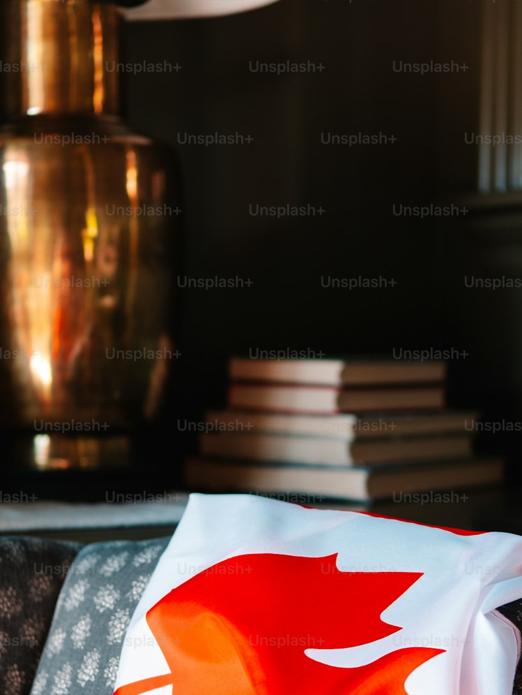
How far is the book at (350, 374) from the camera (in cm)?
241.0
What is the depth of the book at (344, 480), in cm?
241.4
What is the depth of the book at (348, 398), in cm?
241.2
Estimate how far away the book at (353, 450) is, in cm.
241.1
